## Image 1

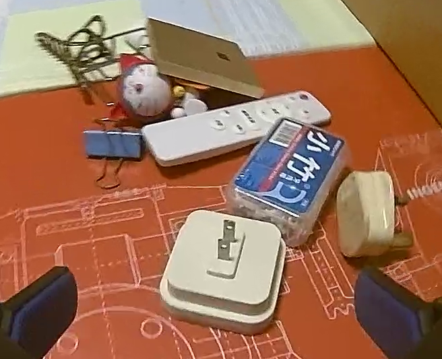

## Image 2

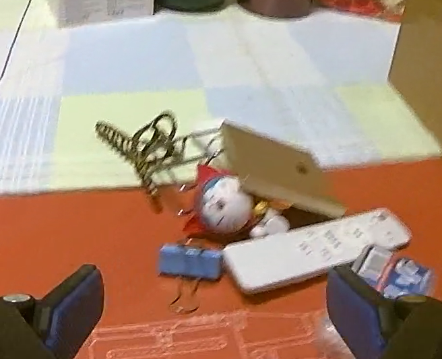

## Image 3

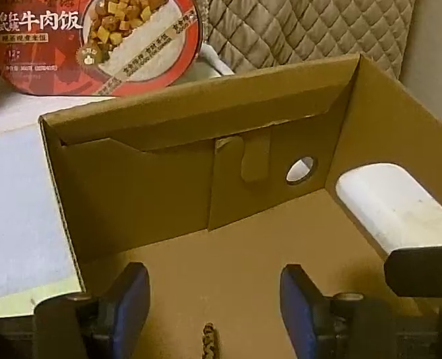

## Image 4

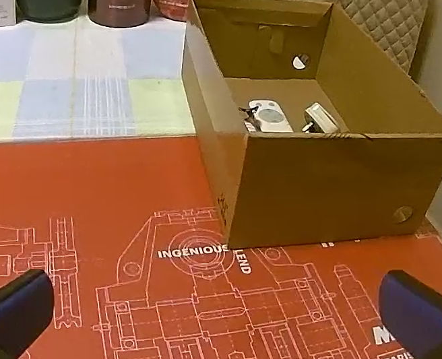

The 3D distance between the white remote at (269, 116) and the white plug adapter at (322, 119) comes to 7.0 cm.
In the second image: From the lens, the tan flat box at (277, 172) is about 37.3 cm away.
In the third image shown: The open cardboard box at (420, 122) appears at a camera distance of 29.0 cm.
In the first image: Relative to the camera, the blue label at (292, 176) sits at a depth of 31.2 cm.
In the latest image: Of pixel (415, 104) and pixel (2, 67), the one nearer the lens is pixel (415, 104).
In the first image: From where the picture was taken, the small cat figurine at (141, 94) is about 36.1 cm away.
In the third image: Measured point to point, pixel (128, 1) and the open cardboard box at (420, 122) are 27.9 cm apart.
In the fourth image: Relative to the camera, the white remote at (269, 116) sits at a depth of 63.3 cm.
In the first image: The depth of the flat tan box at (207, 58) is 39.1 cm.
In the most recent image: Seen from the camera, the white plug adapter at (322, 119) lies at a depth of 59.9 cm.
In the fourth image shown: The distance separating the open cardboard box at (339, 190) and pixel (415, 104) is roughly 14.7 cm.
